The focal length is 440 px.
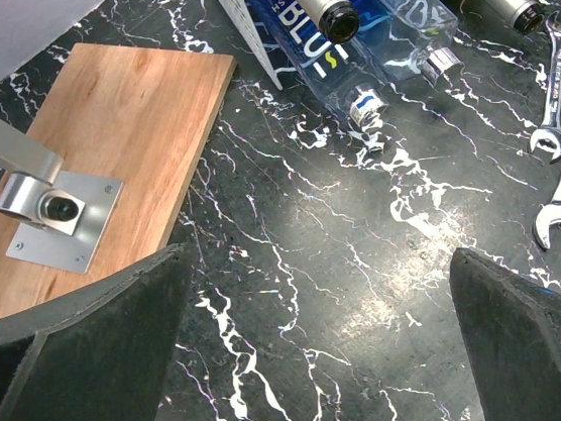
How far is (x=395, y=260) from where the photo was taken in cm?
37.5

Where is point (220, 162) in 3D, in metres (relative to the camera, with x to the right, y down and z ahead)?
(-0.061, -0.050, 0.461)

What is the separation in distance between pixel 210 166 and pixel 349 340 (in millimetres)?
226

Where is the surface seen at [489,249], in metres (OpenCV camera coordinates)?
(0.179, 0.034, 0.356)

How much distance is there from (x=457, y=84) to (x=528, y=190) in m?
0.130

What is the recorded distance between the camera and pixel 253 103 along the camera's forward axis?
47.7 centimetres

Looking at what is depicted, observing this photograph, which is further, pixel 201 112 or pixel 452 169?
pixel 201 112

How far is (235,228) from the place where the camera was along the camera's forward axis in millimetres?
429

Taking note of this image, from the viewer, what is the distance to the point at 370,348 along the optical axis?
0.355m

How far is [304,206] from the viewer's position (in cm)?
41.7

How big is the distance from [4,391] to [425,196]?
366 mm

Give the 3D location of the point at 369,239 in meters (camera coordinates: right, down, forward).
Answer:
(0.081, 0.026, 0.388)

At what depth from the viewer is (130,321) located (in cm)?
11.0

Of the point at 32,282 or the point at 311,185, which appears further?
the point at 32,282

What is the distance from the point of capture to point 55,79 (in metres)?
0.572

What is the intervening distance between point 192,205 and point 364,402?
246 mm

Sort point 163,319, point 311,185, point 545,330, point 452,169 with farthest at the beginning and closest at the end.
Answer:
1. point 311,185
2. point 452,169
3. point 163,319
4. point 545,330

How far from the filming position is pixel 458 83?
42.1cm

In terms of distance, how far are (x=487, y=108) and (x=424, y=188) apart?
0.105 metres

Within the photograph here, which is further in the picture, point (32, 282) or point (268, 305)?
point (32, 282)

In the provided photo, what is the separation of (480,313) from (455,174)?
297 millimetres

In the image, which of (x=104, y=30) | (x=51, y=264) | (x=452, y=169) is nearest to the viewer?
(x=452, y=169)

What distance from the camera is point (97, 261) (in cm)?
44.1
